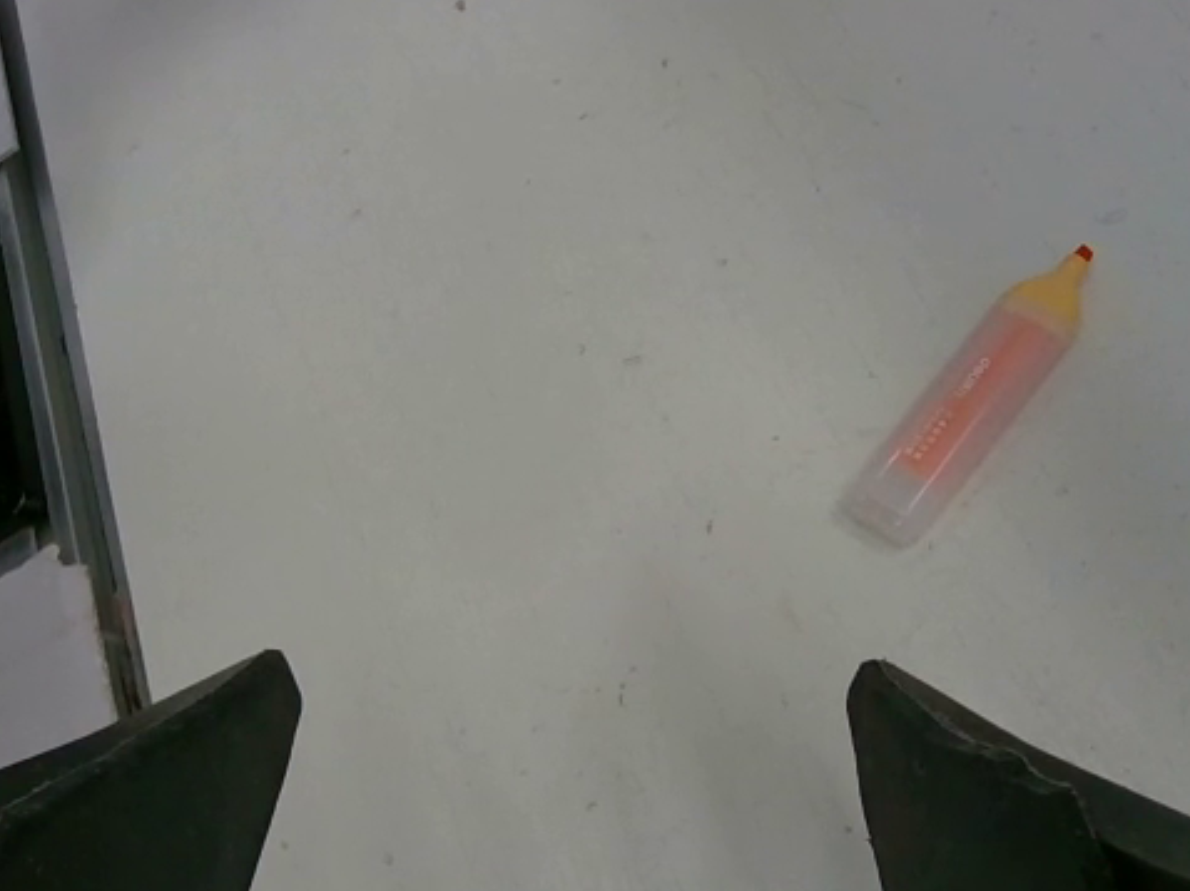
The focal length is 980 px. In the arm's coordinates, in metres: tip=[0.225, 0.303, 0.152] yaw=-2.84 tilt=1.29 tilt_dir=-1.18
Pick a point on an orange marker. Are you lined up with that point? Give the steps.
Orange marker: pixel (944, 436)
Where the gripper would land if it went straight down: (730, 811)
Offset right in the picture ≈ 0.068 m
Offset up in the picture ≈ 0.097 m
Picture right, in the arm's axes = (cos(yaw), sin(yaw)) = (cos(-2.84), sin(-2.84)) = (-0.955, -0.297)
Picture up, in the arm's axes = (-sin(yaw), cos(yaw)) = (0.297, -0.955)
Move = offset right × picture right + offset up × picture up = 0.068 × (-0.955, -0.297) + 0.097 × (0.297, -0.955) = (-0.036, -0.113) m
New position = tip + move = (0.225, 0.303) + (-0.036, -0.113) = (0.189, 0.190) m
Distance to move = √((-0.036)² + (-0.113)²) = 0.119 m
Lined up (within 0.02 m)? 0.119 ≥ 0.02, so no
